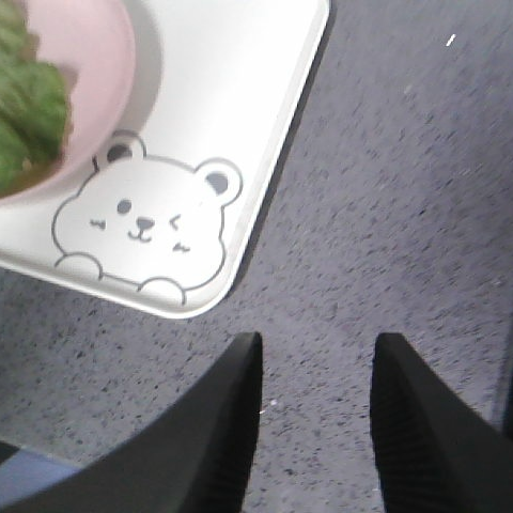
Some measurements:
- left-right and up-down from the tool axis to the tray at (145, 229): left 4.4 inches / down 1.8 inches
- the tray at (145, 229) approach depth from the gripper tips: 8.8 inches
